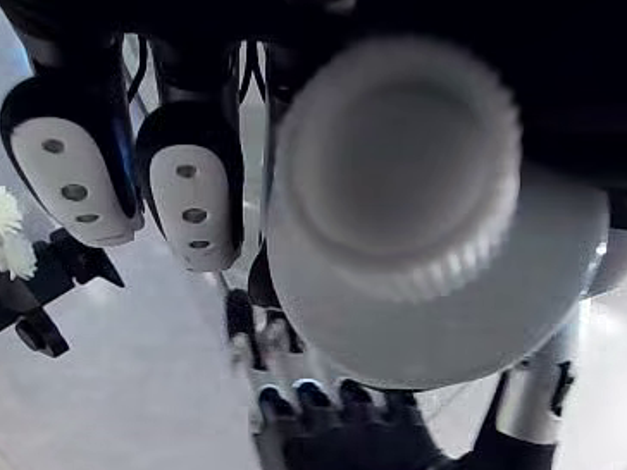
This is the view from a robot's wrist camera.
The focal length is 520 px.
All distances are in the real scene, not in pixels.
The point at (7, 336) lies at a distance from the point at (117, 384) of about 12 centimeters.
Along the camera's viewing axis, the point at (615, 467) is 118 centimeters out.
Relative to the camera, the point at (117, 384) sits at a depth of 53 centimeters.
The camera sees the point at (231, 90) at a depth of 10 centimeters.
